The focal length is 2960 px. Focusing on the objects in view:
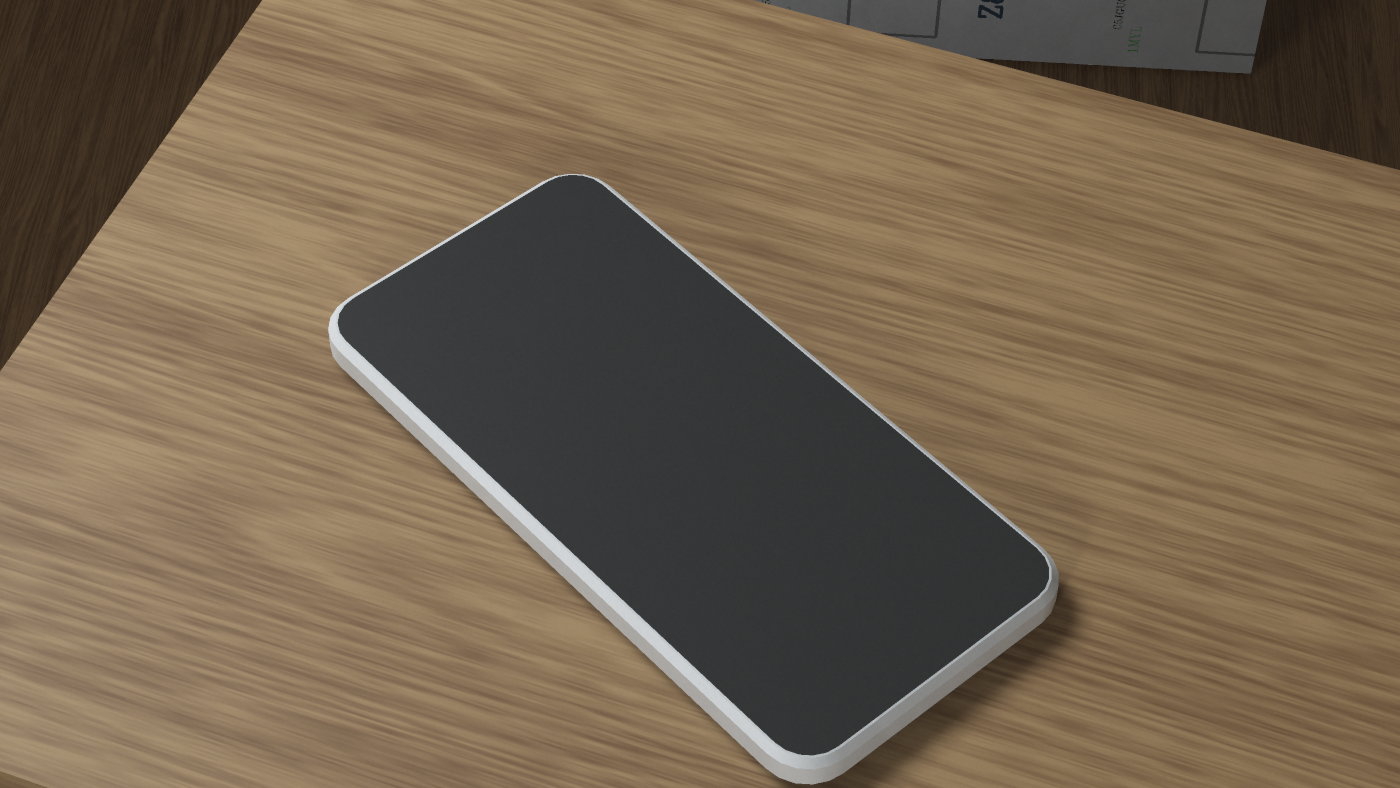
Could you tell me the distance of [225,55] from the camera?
0.672 metres

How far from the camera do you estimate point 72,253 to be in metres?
2.666

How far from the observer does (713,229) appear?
25.14 inches

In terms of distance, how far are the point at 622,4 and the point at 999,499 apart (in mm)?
165

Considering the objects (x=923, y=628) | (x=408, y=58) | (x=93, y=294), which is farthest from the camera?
(x=408, y=58)

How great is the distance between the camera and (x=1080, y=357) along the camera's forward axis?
616mm

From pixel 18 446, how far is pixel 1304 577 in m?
0.257

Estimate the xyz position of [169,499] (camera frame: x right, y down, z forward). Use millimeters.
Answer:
(-105, 21, 588)

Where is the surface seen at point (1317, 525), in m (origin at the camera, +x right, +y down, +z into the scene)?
(0.123, 0.026, 0.588)

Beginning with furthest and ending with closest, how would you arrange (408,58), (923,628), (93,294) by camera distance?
(408,58), (93,294), (923,628)

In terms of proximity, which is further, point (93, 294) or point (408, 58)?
point (408, 58)

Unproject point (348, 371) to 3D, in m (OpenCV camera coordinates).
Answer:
(-0.072, -0.005, 0.607)

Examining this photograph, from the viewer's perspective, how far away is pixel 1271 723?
0.557 m

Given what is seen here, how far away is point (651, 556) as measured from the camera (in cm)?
57.0

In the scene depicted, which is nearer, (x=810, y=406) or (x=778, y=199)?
(x=810, y=406)

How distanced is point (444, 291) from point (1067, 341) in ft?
0.428

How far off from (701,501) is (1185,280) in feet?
0.407

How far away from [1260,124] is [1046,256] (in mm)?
2224

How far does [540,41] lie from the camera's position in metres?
0.676

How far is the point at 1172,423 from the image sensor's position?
60.5cm

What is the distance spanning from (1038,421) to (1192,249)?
0.061 meters

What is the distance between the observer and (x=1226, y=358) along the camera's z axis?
61.7cm
